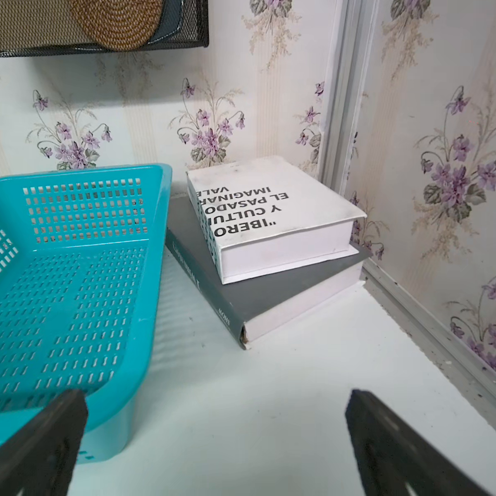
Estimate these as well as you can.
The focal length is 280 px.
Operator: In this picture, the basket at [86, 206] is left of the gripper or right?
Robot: left
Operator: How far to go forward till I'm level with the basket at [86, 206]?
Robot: ~0.326 metres
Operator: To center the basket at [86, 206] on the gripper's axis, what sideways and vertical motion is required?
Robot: 0.187 metres to the left, 0.045 metres down
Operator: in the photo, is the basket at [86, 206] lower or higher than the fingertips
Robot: higher
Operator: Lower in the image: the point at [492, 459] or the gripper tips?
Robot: the point at [492, 459]
